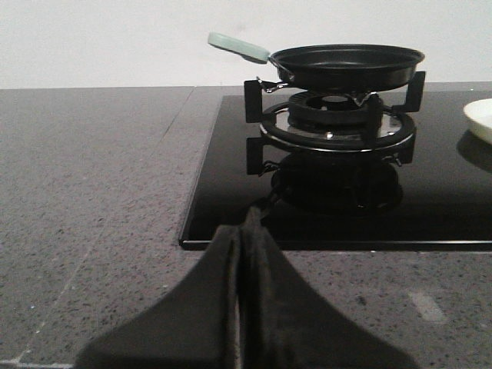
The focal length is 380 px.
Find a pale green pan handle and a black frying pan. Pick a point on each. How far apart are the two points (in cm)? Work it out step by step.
Pale green pan handle: at (248, 50), depth ≈ 36.8 cm
Black frying pan: at (352, 74), depth ≈ 34.6 cm
Offset in the image plane ≈ 9.9 cm
Depth offset = 36.8 - 34.6 = 2.2 cm
Straight-line distance = sqrt(offset in the image plane^2 + depth offset^2) = sqrt(9.9^2 + 2.2^2) = 10.1 cm
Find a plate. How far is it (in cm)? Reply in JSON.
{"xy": [477, 111], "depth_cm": 45.4}
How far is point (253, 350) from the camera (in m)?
0.080
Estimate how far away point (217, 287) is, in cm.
8.0
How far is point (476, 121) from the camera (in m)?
0.395
